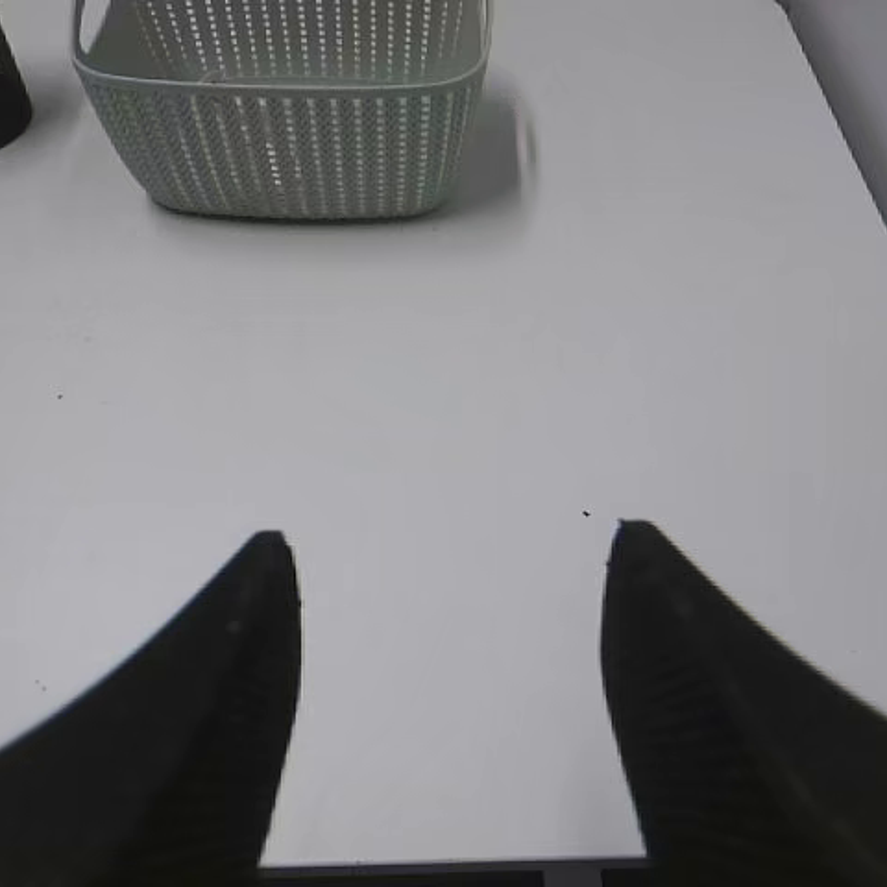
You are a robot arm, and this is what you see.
L/R offset to the sage-green basket at 289,102 from the tips? Tell me briefly.
The off-center distance of the sage-green basket at 289,102 from the gripper centerline is 0.070m left.
Estimate how far from the lens the sage-green basket at 289,102 is. Tell me briefly.
The z-distance from the camera to the sage-green basket at 289,102 is 0.418m.
